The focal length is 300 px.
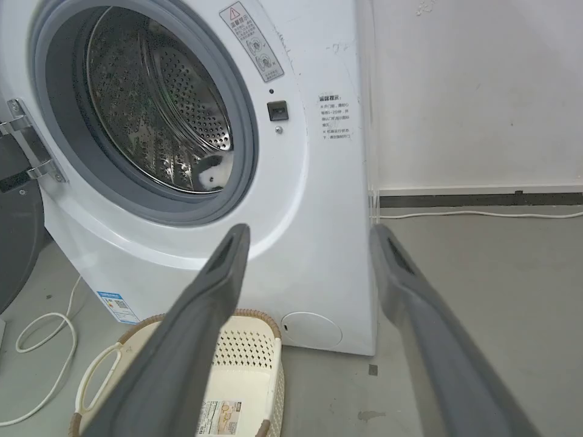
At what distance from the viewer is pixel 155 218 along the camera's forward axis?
1.644 feet

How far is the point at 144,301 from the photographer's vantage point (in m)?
0.631

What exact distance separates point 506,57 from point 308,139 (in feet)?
2.125

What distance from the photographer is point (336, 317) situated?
0.498 metres

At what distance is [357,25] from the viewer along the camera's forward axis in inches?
10.15

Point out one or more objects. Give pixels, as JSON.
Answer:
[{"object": "white cable", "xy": [523, 213]}]

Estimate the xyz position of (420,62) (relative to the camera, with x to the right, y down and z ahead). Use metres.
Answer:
(0.317, -0.386, 0.705)

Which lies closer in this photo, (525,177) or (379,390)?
(379,390)

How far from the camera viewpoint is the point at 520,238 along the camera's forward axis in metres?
0.737

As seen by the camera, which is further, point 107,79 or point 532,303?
point 532,303

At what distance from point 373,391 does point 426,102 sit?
2.258 ft

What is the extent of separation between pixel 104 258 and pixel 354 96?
1.814 feet

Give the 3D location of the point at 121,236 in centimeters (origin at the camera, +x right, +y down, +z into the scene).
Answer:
(-31.6, 3.3, 55.2)

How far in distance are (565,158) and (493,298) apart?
0.456 m

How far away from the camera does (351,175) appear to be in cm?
34.0

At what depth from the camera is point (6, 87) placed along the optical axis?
1.410 ft

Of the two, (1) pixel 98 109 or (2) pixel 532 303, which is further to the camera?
(2) pixel 532 303

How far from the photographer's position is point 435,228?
83.3 centimetres
